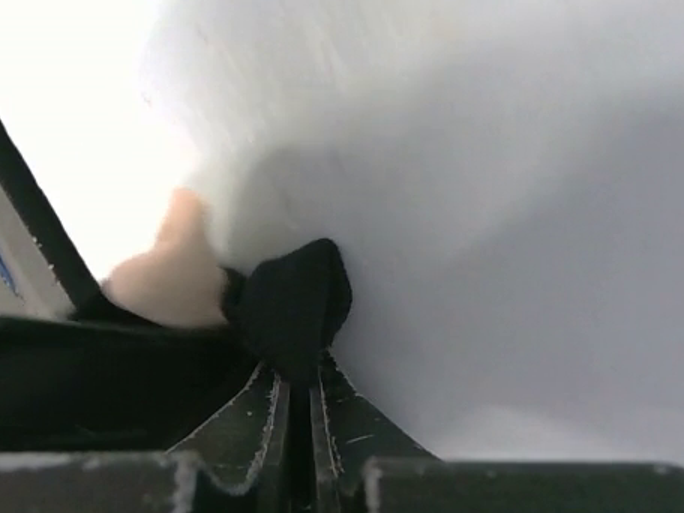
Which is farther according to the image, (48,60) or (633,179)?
(48,60)

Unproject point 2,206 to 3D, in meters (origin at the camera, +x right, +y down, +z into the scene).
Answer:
(-0.156, -0.023, 0.261)

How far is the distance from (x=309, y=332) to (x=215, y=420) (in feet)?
0.13

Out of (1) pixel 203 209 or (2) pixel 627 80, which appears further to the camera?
(1) pixel 203 209

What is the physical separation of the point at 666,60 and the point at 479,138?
2.9 centimetres

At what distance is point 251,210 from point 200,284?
23 millimetres

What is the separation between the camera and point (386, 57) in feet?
0.34

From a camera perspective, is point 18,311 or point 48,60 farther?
point 18,311

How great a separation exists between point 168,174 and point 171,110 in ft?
0.07

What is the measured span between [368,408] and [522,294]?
3.7cm

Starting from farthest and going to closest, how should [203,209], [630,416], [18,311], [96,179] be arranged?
[18,311], [96,179], [203,209], [630,416]

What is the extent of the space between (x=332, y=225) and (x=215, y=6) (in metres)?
0.05

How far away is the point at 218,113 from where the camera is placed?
0.14m

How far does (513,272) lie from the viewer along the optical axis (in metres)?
0.11

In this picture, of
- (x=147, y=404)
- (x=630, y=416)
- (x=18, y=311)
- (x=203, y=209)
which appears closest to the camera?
(x=630, y=416)

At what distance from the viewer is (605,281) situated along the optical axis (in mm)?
99

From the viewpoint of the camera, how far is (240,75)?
0.13 metres

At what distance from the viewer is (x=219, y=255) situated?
16.8 cm

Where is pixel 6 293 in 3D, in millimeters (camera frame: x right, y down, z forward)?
(-187, 20, 315)

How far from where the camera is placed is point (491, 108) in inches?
3.84

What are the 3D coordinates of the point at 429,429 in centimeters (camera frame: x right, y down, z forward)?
(2.2, 4.4, 14.7)

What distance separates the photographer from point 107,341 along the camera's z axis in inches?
5.15

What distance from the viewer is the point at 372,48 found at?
106mm
